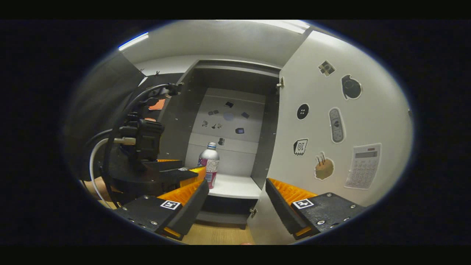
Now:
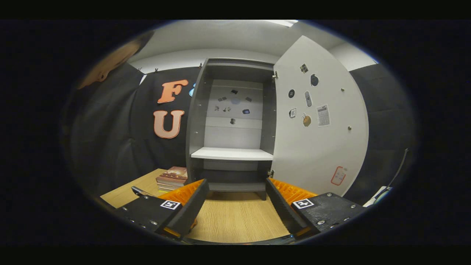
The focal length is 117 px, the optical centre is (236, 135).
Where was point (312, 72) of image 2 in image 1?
[345, 72]
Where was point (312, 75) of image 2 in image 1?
[346, 77]
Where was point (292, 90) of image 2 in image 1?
[304, 106]
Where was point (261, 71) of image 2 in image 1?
[262, 78]
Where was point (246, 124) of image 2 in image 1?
[237, 147]
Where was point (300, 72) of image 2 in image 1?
[319, 74]
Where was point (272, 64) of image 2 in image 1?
[277, 70]
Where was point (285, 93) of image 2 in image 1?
[292, 110]
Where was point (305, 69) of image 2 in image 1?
[330, 68]
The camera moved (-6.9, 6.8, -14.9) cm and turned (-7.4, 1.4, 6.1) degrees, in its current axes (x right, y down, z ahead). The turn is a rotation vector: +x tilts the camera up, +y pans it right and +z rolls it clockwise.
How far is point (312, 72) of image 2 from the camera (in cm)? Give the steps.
In image 1: (345, 72)
Lens distortion: too large to triangulate
Depth: about 22.1 cm
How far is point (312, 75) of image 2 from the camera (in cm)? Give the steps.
In image 1: (346, 77)
Lens distortion: too large to triangulate
Depth: about 22.5 cm
